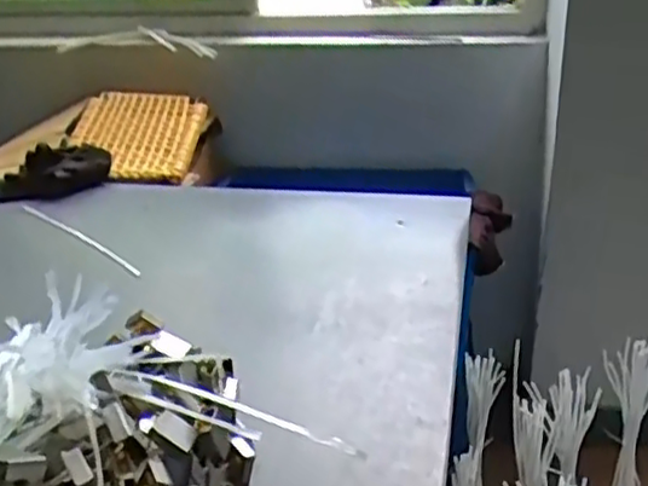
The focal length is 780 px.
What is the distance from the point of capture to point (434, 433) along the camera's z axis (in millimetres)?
758

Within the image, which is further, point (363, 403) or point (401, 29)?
point (401, 29)

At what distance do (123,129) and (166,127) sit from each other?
0.086 metres

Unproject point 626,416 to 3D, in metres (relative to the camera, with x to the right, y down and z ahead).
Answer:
(0.532, 0.305, 1.349)

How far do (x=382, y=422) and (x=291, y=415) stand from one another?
0.091 meters

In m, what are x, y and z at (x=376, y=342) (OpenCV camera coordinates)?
(0.062, 0.118, 0.913)

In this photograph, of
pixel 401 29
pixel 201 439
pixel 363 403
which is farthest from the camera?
pixel 401 29

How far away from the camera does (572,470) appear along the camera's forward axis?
1.354 m

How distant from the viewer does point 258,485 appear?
71.0 centimetres

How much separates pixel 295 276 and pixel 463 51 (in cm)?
126.7

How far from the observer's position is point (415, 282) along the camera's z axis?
105.4 cm

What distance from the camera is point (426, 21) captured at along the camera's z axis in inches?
99.20

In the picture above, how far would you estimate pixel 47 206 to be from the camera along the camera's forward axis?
1444 mm

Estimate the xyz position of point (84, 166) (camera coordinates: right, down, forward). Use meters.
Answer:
(-0.457, -0.146, 1.493)

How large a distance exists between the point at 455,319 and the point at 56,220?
29.72 inches

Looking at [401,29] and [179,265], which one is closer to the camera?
[179,265]

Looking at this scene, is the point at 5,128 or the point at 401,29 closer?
the point at 5,128

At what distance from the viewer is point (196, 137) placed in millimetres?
1649

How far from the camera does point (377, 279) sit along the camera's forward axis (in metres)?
1.054

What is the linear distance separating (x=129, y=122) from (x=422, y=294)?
0.891m

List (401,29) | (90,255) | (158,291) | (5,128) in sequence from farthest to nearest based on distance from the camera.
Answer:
(401,29) → (5,128) → (90,255) → (158,291)

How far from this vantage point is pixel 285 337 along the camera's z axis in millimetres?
907

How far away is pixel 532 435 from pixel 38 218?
3.000ft
